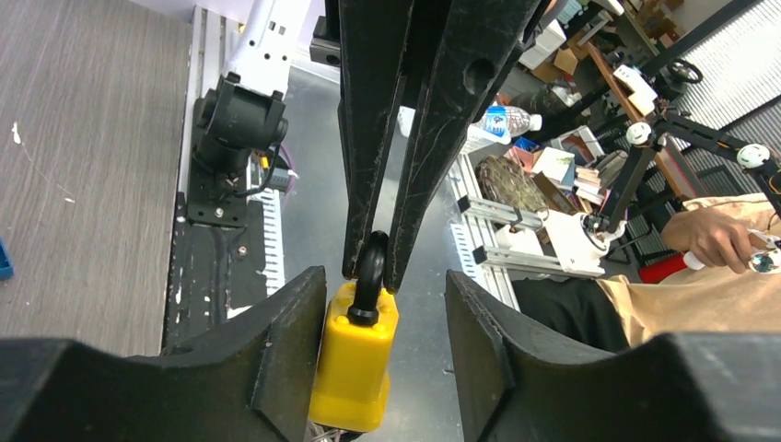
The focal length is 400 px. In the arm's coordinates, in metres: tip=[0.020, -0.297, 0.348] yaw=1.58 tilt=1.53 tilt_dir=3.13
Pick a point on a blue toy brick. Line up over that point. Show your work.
Blue toy brick: pixel (6, 267)
Spot straight below the gripper: (381, 271)
Gap right in the picture ≈ -0.183 m
Gap up in the picture ≈ 0.096 m
Picture right, in the arm's axes = (cos(yaw), sin(yaw)) = (cos(1.58), sin(1.58)) = (-0.009, 1.000)
Picture up, in the arm's axes = (-sin(yaw), cos(yaw)) = (-1.000, -0.009)
Move = gap right × picture right + gap up × picture up = -0.183 × (-0.009, 1.000) + 0.096 × (-1.000, -0.009) = (-0.094, -0.184) m
Goal = tip + move = (0.020, -0.297) + (-0.094, -0.184) = (-0.074, -0.481) m
Length of the move = √((-0.094)² + (-0.184)²) = 0.207 m
Lined up before the move (within 0.02 m)? 0.207 ≥ 0.02, so no
